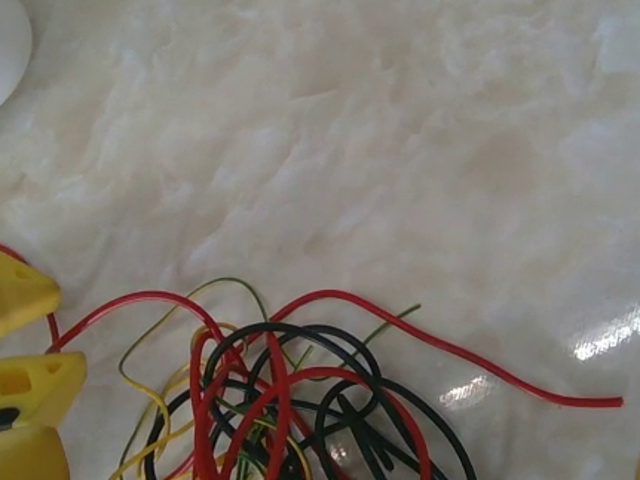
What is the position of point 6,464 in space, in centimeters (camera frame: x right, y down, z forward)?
(-4.3, 3.1, 8.1)

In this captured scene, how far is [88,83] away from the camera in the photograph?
12.07 inches

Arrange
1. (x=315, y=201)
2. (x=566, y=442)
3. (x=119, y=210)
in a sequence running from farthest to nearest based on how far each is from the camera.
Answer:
(x=119, y=210) → (x=315, y=201) → (x=566, y=442)

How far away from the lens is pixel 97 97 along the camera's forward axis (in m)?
0.303

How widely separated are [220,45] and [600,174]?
183 mm

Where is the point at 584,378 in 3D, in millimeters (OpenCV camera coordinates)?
(95, 50, 205)

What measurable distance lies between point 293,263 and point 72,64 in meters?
0.170

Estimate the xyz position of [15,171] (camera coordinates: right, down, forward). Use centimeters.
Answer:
(-15.8, -3.6, 31.0)

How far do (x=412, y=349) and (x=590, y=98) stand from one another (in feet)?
0.397

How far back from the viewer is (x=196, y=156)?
10.87 inches

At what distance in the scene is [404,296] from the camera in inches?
9.12

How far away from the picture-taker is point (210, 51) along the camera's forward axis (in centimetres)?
28.6

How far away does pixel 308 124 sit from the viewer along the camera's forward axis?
0.856 feet

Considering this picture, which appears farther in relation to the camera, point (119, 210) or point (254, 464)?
point (119, 210)

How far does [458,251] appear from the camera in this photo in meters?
0.228

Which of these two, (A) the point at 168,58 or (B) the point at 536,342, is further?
(A) the point at 168,58

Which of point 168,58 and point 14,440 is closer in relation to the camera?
point 14,440

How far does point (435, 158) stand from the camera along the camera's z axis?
23.9cm

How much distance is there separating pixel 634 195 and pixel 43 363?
21.9 centimetres

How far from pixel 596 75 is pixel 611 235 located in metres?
0.065

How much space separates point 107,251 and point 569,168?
0.209 meters

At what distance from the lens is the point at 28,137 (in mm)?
312

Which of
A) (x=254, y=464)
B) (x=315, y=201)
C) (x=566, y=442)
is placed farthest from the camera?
(x=315, y=201)
